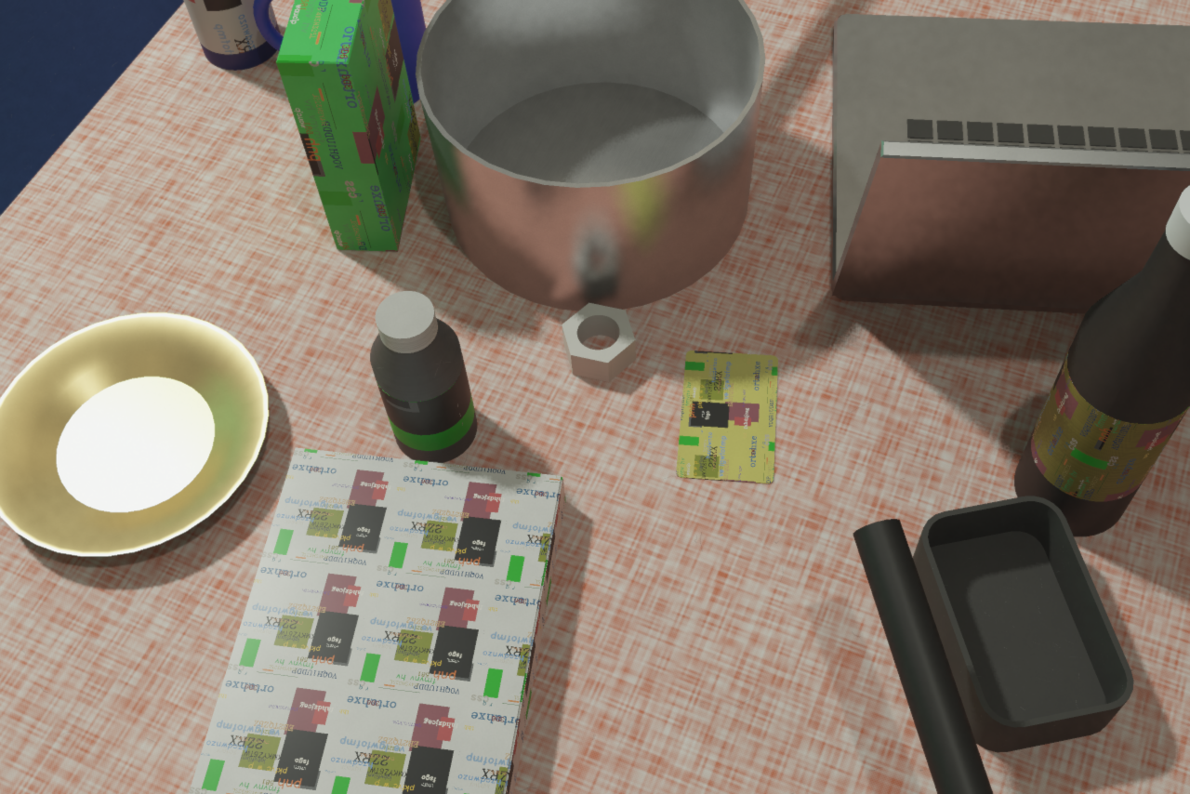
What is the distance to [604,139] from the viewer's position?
87.6 cm

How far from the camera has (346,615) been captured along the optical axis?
0.675 meters

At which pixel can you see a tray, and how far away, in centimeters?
(1021,624), 68.2 centimeters

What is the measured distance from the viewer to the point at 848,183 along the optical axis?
836 mm

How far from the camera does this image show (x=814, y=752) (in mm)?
654

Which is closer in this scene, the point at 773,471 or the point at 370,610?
the point at 370,610

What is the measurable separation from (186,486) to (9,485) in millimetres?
96

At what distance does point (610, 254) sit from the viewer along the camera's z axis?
757mm

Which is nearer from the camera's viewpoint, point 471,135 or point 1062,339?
point 1062,339

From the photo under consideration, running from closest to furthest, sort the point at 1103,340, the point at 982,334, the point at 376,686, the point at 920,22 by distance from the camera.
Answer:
the point at 1103,340 → the point at 376,686 → the point at 982,334 → the point at 920,22

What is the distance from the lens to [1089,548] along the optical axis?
0.707 m

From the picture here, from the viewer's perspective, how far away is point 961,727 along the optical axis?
1.800 feet

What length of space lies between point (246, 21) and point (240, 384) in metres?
0.283

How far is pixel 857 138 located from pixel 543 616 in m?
0.380

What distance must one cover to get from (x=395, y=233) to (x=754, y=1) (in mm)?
322

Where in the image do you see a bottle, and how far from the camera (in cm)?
(422,379), 68.6 cm

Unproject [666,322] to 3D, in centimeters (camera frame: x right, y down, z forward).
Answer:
(4.3, -4.5, 79.9)

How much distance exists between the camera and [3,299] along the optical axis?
2.725 feet

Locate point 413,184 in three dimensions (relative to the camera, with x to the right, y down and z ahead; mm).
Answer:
(-119, -139, 868)
